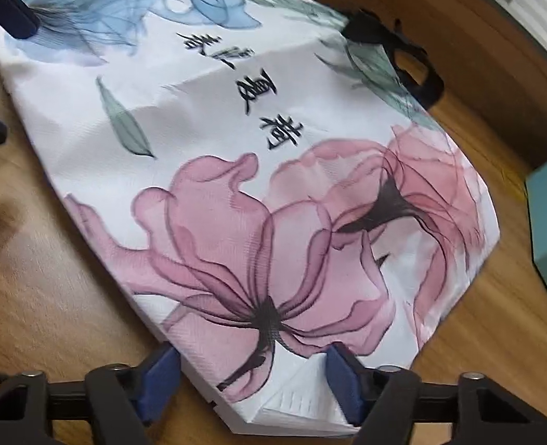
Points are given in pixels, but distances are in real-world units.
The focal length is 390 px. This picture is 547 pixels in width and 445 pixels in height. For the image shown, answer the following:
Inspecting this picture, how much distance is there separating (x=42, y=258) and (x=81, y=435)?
3.26 inches

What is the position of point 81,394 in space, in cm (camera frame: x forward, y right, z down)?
(7.9, -4.7, 4.1)

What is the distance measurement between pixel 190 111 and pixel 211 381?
0.135m

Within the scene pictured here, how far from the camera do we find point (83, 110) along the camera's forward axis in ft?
0.573

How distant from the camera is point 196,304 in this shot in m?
0.158

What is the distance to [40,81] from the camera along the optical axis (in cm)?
17.4

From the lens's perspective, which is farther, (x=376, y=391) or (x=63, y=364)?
(x=63, y=364)

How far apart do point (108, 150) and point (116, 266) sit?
2.32 inches

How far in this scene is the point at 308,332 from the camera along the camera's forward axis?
0.175 meters

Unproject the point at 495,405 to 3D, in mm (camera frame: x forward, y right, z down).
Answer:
(71, 52, 41)

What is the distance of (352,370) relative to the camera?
106 mm

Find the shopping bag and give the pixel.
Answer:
(243, 175)

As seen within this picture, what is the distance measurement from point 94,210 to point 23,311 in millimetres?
56

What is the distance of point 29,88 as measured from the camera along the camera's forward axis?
17.1 cm

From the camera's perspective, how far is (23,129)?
0.181m

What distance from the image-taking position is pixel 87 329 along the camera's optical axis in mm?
151

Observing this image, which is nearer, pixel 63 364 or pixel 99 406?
pixel 99 406
